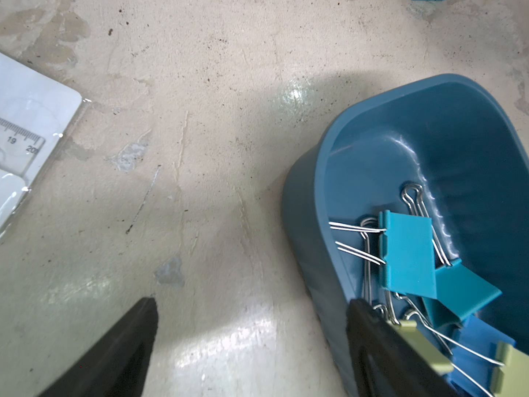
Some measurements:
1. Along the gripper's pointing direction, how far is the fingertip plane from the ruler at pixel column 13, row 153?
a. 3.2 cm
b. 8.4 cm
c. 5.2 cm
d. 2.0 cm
c
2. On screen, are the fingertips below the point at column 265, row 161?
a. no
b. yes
b
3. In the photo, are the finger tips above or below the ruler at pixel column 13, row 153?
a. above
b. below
b
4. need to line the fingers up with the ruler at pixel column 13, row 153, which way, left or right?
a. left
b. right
a
